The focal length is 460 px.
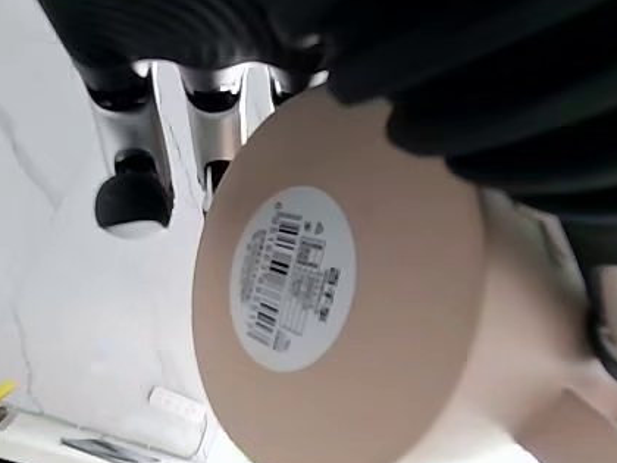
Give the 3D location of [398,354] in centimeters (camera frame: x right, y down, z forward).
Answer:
(1.6, 2.1, 7.7)

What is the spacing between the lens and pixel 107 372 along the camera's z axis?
3.505 ft

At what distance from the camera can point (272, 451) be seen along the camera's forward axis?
0.09 m

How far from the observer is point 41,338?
101.1 centimetres

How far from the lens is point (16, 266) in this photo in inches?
39.52

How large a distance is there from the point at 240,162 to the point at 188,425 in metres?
1.20

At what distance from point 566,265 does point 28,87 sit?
122.8cm

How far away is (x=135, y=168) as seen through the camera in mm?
137

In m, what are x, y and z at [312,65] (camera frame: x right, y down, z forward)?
(0.001, -0.035, 0.103)

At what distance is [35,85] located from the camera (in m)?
1.06

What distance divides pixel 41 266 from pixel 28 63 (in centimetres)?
45.4

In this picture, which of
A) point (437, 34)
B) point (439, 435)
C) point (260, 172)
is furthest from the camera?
point (260, 172)

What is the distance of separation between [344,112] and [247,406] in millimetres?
67

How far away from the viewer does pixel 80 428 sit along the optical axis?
100.7 centimetres

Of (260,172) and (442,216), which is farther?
(260,172)

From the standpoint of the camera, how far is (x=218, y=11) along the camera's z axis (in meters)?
0.07

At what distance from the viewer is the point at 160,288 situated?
1145 millimetres

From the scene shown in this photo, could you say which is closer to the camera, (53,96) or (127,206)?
(127,206)

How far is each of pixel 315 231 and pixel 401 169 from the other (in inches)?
0.83

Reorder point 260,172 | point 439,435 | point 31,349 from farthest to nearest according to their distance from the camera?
1. point 31,349
2. point 260,172
3. point 439,435

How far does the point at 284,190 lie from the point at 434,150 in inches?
1.76

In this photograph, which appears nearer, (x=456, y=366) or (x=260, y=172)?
(x=456, y=366)

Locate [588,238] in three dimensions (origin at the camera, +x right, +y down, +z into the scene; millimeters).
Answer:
(39, 1, 66)
